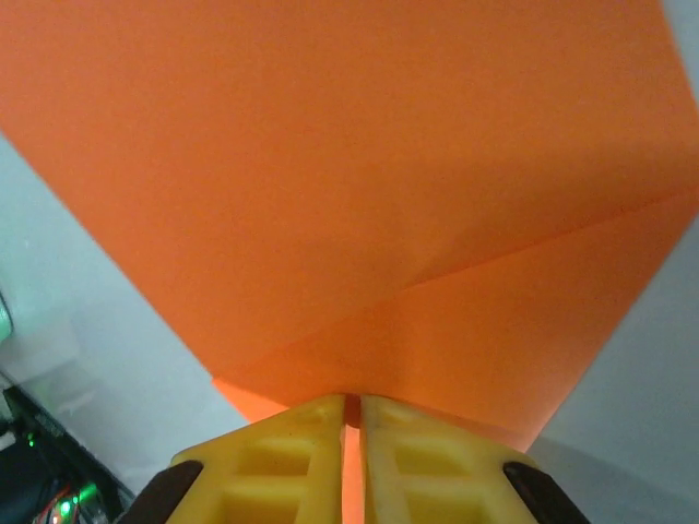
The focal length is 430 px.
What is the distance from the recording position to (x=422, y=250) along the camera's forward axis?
0.250ft

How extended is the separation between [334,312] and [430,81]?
5.0 cm

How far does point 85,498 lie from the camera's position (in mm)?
335

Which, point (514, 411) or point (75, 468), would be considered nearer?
point (514, 411)

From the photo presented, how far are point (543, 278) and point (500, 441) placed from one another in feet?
0.119

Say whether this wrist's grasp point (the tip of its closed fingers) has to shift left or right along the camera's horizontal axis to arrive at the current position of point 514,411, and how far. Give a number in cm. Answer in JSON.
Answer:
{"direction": "right", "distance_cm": 3.0}

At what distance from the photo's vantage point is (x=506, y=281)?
70 mm

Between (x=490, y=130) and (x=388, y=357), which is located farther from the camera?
(x=388, y=357)

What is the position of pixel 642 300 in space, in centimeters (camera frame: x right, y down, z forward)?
(4.3, 0.6, 6.2)

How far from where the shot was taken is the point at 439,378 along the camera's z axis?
8.4cm

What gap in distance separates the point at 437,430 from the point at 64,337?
0.259 metres

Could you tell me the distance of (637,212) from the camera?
58 mm

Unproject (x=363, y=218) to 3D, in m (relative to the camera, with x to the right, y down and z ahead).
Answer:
(0.003, -0.008, 0.080)

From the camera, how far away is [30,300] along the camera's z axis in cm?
27.4

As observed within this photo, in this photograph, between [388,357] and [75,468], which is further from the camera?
[75,468]

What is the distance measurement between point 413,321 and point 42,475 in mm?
390

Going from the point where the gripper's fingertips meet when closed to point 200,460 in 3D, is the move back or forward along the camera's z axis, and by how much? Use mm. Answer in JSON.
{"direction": "back", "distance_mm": 29}

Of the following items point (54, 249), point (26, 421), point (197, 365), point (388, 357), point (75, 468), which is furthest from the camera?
point (26, 421)

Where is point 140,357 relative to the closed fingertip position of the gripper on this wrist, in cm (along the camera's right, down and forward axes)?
(-9.4, 0.9, 9.6)

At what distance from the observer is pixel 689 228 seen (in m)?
0.056

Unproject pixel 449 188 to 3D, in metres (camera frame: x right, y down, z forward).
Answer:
(0.017, -0.012, 0.070)

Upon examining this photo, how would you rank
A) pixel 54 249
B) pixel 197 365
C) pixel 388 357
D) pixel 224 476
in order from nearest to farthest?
1. pixel 224 476
2. pixel 388 357
3. pixel 197 365
4. pixel 54 249

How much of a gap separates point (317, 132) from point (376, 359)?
4.8 cm

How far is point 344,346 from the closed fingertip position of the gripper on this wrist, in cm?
1.5

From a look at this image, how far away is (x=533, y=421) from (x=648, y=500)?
0.021 meters

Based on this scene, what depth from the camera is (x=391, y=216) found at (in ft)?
0.253

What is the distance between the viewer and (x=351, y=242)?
84mm
